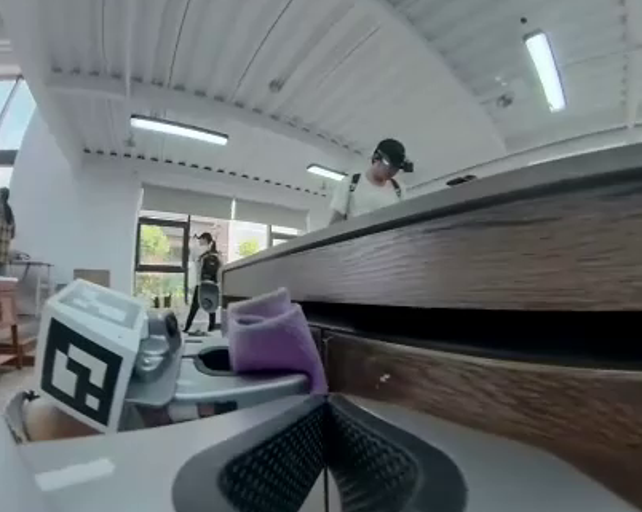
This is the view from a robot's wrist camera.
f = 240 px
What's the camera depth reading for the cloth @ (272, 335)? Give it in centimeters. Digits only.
15.9
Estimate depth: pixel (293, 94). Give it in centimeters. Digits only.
258.6
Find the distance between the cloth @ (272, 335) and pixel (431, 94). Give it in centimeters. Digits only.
330.4
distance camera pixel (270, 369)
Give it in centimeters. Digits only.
16.3
